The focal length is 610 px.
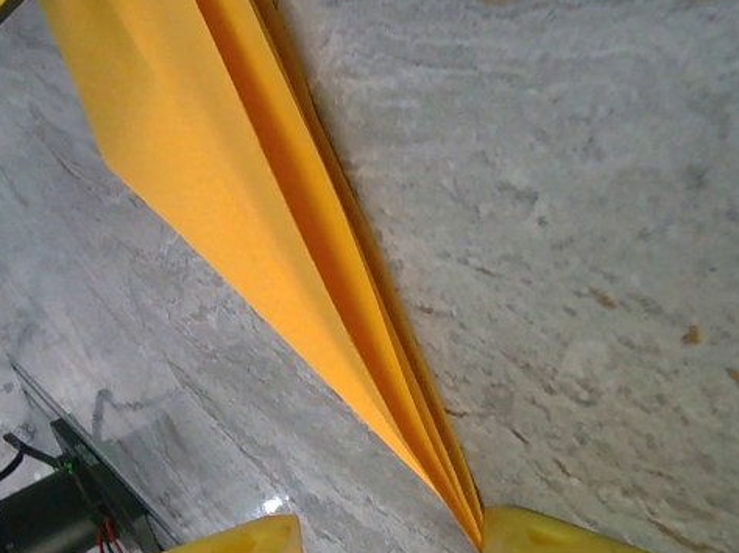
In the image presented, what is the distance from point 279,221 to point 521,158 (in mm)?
50

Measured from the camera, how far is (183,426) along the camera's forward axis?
0.712ft

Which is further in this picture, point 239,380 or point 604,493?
point 239,380

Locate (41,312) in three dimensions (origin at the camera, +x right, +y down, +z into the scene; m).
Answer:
(-0.198, 0.022, 0.369)

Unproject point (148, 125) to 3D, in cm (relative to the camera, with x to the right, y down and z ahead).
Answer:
(-4.7, -3.2, 13.3)

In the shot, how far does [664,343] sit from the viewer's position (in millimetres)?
60

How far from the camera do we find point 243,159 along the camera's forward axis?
10.6 centimetres

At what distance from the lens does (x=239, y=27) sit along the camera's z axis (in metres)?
0.09

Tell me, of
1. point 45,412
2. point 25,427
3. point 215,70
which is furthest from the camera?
point 25,427

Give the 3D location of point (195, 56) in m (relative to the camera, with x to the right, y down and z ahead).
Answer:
(-0.029, -0.037, 0.105)

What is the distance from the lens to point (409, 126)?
3.04 inches

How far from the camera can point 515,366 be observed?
7.8 cm

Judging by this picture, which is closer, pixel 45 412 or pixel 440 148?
pixel 440 148

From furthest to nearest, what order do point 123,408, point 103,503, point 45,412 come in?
point 45,412 → point 103,503 → point 123,408

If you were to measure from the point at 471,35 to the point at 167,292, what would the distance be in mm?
130

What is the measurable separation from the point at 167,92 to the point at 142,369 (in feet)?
0.45

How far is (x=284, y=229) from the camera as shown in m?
0.10

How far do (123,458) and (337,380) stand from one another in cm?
28.2

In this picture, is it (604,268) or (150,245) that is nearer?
(604,268)

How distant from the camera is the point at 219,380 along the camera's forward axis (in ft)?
0.55

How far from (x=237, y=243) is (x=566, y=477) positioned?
0.248 ft

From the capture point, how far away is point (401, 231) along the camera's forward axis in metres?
0.09

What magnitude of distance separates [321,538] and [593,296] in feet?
0.38
